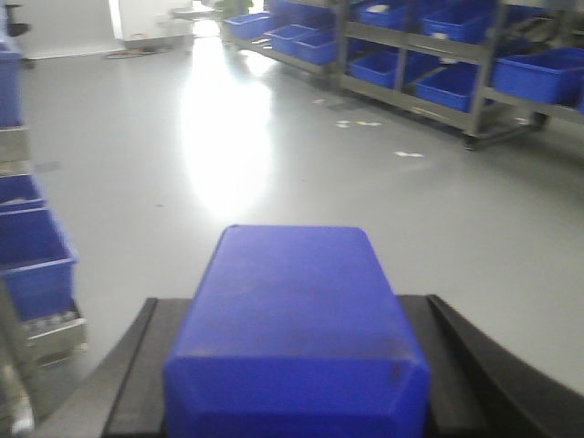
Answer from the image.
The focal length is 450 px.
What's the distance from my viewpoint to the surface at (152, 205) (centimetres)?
222.4
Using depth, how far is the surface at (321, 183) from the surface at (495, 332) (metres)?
1.151
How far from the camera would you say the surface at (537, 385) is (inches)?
3.0
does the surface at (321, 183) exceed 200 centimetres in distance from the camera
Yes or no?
yes
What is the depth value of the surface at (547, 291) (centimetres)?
162.0
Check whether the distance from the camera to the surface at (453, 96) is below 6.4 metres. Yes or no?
yes
